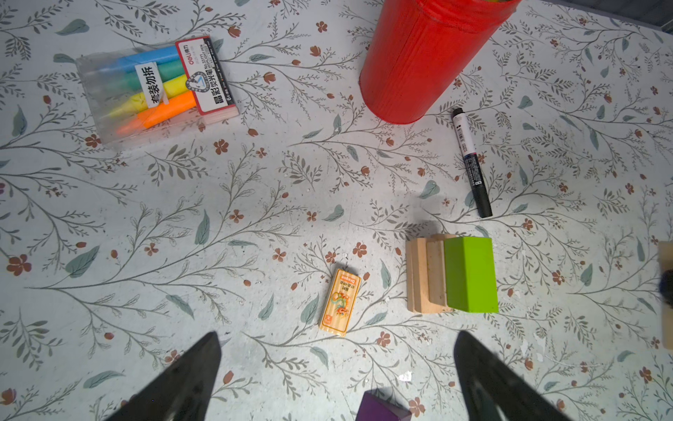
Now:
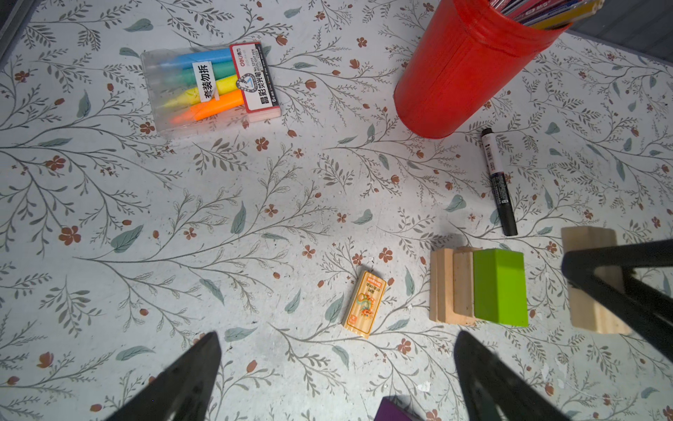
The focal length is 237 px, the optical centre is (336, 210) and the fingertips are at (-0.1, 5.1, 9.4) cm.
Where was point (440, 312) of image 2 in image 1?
[416, 302]
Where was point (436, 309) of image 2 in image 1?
[412, 300]
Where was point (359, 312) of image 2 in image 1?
[335, 312]
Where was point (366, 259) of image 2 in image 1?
[340, 256]
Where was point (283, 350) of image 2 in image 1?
[259, 357]
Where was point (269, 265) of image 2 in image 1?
[238, 273]
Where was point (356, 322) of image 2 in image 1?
[331, 322]
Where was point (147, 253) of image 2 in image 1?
[106, 274]
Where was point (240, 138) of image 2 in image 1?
[197, 143]
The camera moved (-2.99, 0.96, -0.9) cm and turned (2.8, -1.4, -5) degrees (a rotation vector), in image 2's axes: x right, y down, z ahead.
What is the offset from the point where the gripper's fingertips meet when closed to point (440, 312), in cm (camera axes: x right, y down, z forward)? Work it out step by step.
Same point in image 1: (416, 302)
Lens distortion: small
With the camera's turn undone = (416, 302) rotated by (-2.8, 1.4, 5) degrees = (415, 324)
Shift in x = 415 - 440 = -25 px
Pixels from centre = 415 - 336 = 79 px
Depth = (focal length × move right - pixels from centre × move ahead) / shift = (237 × (-2.99) - 79 × (-0.9)) / (-25) = (-708.63 - (-71.1)) / (-25) = -637.53 / (-25) = 25.5 cm
Right of the camera ≈ 11.1 cm
Down from the camera ≈ 10.2 cm
Offset = (right, down, depth) - fingertips = (11.1, 10.2, 25.5) - (-0.1, 5.1, 9.4) = (11.2, 5.1, 16.1) cm
Is that point where the fingertips would close? no
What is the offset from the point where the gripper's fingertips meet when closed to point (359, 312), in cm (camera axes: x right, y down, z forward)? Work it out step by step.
Same point in image 1: (335, 312)
Lens distortion: small
With the camera's turn undone = (335, 312) rotated by (-2.8, 1.4, 5) degrees = (331, 326)
Shift in x = 331 - 359 = -28 px
Pixels from centre = 331 - 336 = -5 px
Depth = (focal length × move right - pixels from centre × move ahead) / shift = (237 × (-2.99) - (-5) × (-0.9)) / (-28) = (-708.63 - 4.5) / (-28) = -713.13 / (-28) = 25.5 cm
Right of the camera ≈ 2.5 cm
Down from the camera ≈ 10.3 cm
Offset = (right, down, depth) - fingertips = (2.5, 10.3, 25.5) - (-0.1, 5.1, 9.4) = (2.6, 5.2, 16.1) cm
Is that point where the fingertips would close? no
